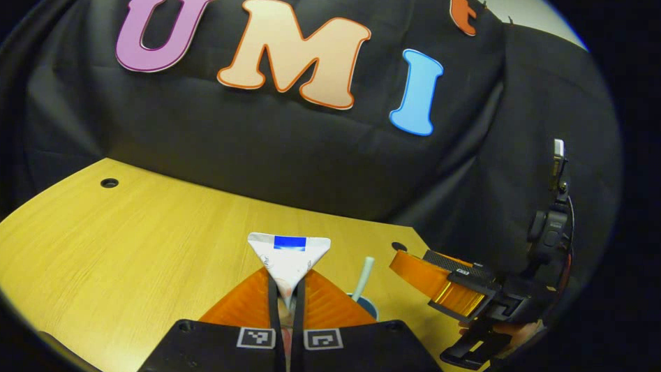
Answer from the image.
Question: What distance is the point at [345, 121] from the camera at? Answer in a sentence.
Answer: Relative to the camera, the point at [345, 121] sits at a depth of 562mm.

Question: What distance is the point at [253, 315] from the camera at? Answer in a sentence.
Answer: Relative to the camera, the point at [253, 315] sits at a depth of 80mm.

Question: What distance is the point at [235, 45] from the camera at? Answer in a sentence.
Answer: Relative to the camera, the point at [235, 45] sits at a depth of 405mm.

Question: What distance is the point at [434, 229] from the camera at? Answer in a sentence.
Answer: Relative to the camera, the point at [434, 229] sits at a depth of 798mm.

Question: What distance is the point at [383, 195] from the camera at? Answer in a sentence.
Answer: Relative to the camera, the point at [383, 195] sits at a depth of 693mm.

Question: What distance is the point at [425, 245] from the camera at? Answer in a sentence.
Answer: Relative to the camera, the point at [425, 245] sits at a depth of 643mm.

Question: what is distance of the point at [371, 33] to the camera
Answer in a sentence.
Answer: The camera is separated from the point at [371, 33] by 471mm.

